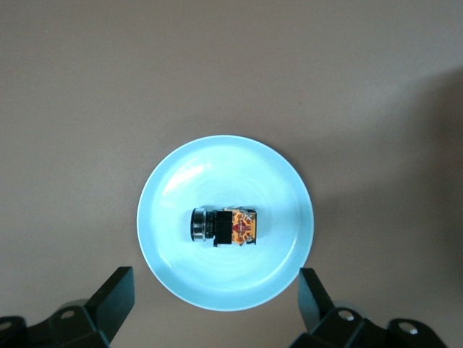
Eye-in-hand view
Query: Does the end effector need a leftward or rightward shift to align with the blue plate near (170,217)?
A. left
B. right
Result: A
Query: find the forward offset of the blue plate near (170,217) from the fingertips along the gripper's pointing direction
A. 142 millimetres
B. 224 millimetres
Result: A
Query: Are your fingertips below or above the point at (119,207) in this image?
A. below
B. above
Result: A
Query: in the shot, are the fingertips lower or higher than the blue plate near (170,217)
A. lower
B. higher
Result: A
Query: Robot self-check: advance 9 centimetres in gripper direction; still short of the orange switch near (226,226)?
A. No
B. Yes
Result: B
